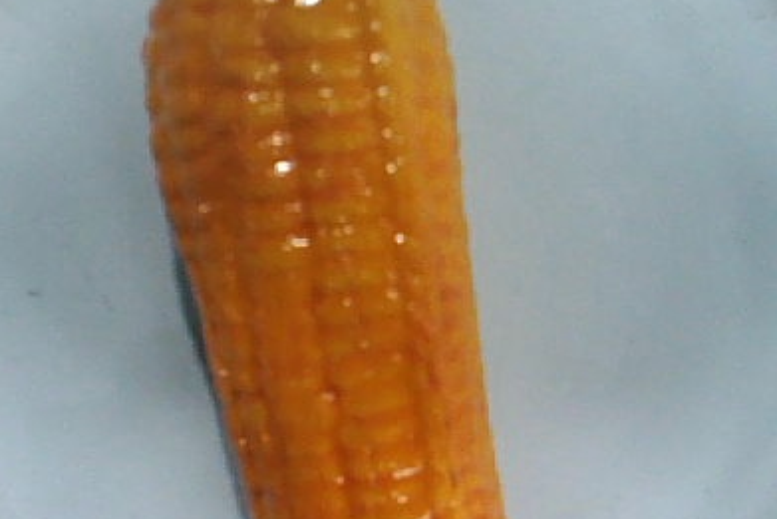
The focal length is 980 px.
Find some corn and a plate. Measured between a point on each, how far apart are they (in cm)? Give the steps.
Corn: pixel (301, 96), depth: about 12.3 cm
Plate: pixel (720, 185), depth: about 16.9 cm
Gap across the image: about 6.9 cm
Depth gap = 16.9 - 12.3 = 4.6 cm
Total distance = sqrt(gap across the image^2 + depth gap^2) = sqrt(6.9^2 + 4.6^2) = 8.3 cm
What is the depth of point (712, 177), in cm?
16.8
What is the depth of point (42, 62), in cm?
16.9
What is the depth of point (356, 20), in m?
0.12
